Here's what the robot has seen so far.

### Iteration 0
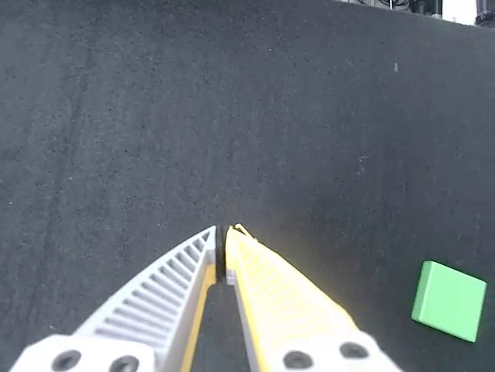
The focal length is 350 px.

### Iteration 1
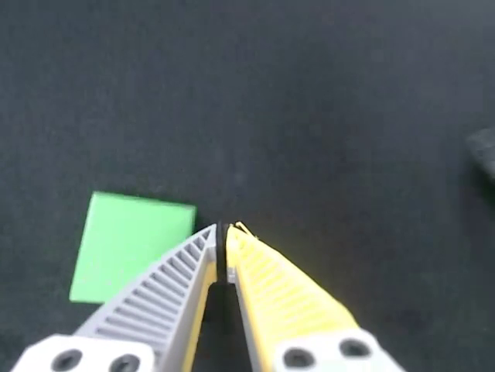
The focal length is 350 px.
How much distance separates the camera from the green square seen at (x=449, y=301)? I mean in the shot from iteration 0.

192 mm.

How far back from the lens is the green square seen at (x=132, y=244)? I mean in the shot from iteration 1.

Its depth is about 121 mm.

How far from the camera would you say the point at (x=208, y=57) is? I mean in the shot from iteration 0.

Roughly 209 mm from the viewpoint.

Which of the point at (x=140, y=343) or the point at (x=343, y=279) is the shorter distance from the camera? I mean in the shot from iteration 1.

The nearer one is the point at (x=140, y=343).

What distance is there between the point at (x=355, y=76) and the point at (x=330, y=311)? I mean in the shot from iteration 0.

168 mm or so.

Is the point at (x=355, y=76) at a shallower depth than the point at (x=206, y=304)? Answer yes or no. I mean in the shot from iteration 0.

no

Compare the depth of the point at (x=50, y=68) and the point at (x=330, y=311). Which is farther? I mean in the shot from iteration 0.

That would be the point at (x=50, y=68).

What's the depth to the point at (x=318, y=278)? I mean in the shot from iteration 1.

Maybe 135 mm.

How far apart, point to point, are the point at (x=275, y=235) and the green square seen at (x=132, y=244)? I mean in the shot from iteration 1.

About 53 mm.

